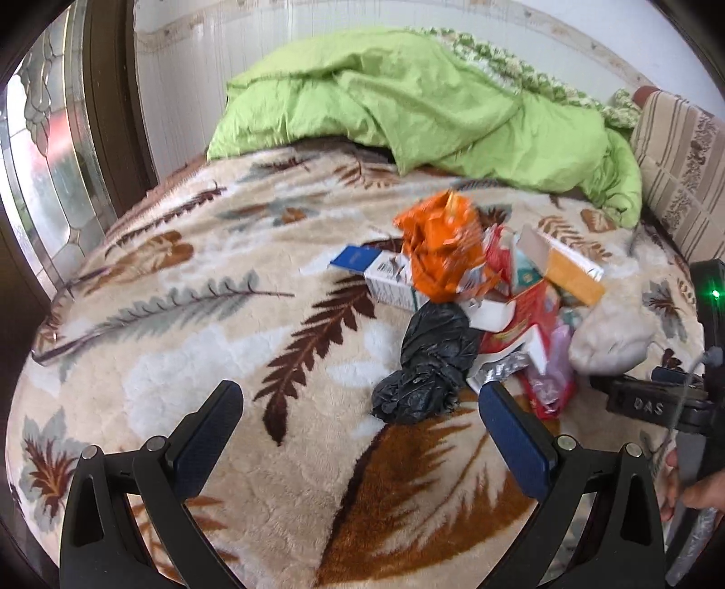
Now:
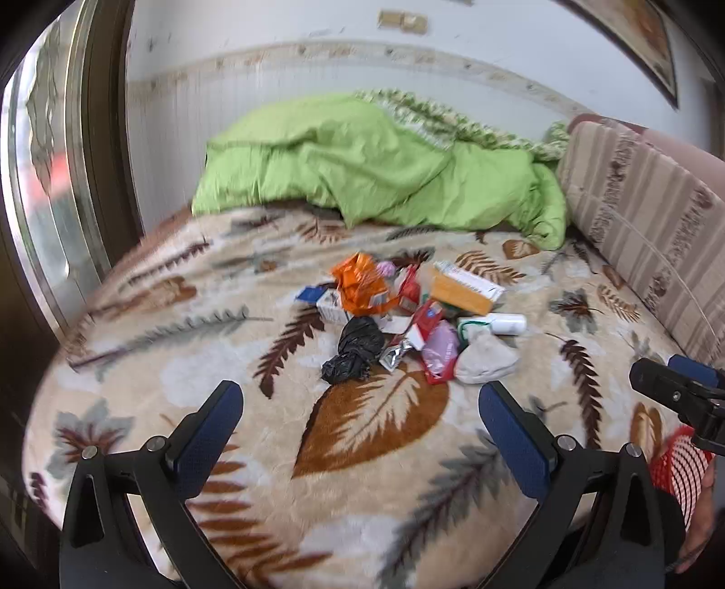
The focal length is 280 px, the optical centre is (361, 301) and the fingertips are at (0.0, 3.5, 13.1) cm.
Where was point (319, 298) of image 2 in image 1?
[369, 265]
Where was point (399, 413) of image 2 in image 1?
[495, 476]
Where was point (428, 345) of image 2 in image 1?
[550, 360]
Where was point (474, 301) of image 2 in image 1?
[589, 288]
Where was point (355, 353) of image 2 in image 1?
[436, 373]
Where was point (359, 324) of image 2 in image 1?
[440, 318]
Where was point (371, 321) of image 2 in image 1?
[459, 312]
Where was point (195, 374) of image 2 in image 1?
[168, 385]
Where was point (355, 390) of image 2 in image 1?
[428, 434]
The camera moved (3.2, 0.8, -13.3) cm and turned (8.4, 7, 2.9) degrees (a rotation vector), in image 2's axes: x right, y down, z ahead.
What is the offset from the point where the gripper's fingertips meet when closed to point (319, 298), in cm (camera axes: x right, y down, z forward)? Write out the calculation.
Match in image 1: (369, 265)
Lens distortion: small
Corrected for the turn = (369, 265) rotated by (-8.4, -7, -2.9) degrees = (334, 307)
Disparity in x = 334 - 319 = 15 px
Pixels from centre = 334 - 361 = -27 px
Depth = (focal length · move right - pixels from centre · move ahead) / disparity = (280 · 3.2 - (-27) · (-13.3)) / 15 = (896 - 359.1) / 15 = 536.9 / 15 = 35.8 cm
Right of the camera = (x - centre x) · depth / focal length = (319 - 361) · 35.8 / 280 = -5.4 cm
Down from the camera = (y - centre y) · depth / focal length = (298 - 301) · 35.8 / 280 = -0.4 cm
From the fingertips = (right, down, depth) - fingertips = (-5.4, -0.4, 35.8) - (0.0, 3.5, 13.1) = (-5.4, -3.9, 22.7) cm
Is that point where the fingertips would close? no
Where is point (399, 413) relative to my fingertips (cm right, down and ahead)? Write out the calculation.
Match in image 1: (495, 476)
Lens distortion: too large to triangulate
Depth by eye ≈ 25.1 cm
Right of the camera ≈ 3.6 cm
Down from the camera ≈ 10.7 cm
From the fingertips = (right, down, depth) - fingertips = (3.6, 10.7, 25.1) - (0.0, 3.5, 13.1) = (3.6, 7.2, 12.0) cm
Is that point where the fingertips would close? no
